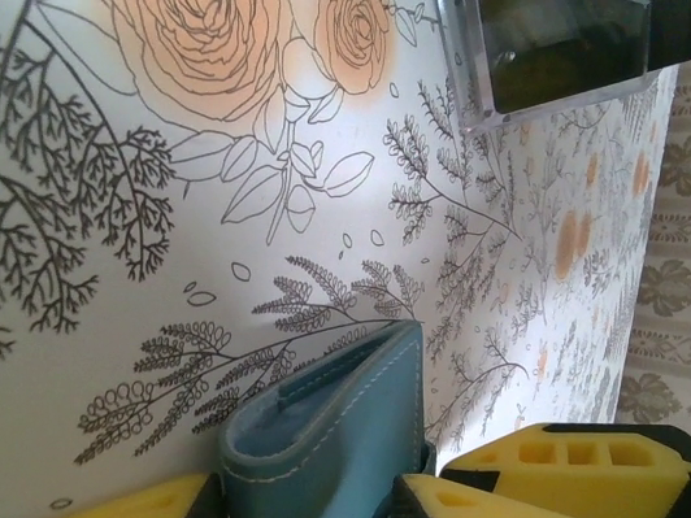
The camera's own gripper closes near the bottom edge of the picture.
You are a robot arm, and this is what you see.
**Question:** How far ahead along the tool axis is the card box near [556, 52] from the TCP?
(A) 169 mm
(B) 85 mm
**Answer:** (B) 85 mm

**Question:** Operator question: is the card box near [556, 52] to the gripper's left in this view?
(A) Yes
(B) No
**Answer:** (B) No

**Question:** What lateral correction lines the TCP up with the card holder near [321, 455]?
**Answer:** 2 mm right

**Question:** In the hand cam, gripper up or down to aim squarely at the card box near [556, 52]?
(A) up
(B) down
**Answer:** (A) up

